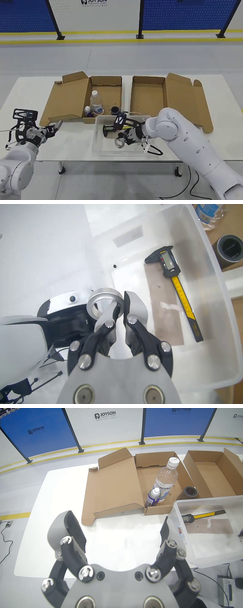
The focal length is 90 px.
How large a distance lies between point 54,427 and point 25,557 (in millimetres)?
2588

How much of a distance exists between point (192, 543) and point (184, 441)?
2.726 metres

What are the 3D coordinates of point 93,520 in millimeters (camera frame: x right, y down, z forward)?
(-108, 35, 375)

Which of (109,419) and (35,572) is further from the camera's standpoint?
(109,419)

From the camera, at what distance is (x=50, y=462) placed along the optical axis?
2108mm

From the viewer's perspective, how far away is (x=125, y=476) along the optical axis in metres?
0.427

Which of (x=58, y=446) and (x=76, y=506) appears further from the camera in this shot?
(x=58, y=446)

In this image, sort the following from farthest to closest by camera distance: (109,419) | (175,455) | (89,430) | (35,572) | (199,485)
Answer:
1. (89,430)
2. (109,419)
3. (175,455)
4. (199,485)
5. (35,572)

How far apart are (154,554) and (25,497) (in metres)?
2.368

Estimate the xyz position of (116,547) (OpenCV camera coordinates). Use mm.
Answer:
(-11, 133, 337)

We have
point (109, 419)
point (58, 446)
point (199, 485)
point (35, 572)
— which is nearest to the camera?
point (35, 572)

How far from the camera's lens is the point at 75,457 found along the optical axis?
6.864ft

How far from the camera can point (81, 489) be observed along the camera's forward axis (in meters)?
0.482

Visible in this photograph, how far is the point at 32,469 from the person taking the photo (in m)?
2.054

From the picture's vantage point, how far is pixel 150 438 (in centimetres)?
208.3

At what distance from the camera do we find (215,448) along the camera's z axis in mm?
1824

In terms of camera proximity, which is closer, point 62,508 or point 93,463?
point 62,508

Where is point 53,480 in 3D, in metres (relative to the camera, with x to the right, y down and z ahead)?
(-0.412, -0.199, 0.542)

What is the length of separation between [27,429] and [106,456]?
104.70 inches

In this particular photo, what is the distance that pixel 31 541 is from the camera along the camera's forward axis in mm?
376

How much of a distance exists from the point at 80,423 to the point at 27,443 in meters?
1.391

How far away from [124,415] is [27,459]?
2.638 metres

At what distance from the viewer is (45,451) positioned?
2.161 m
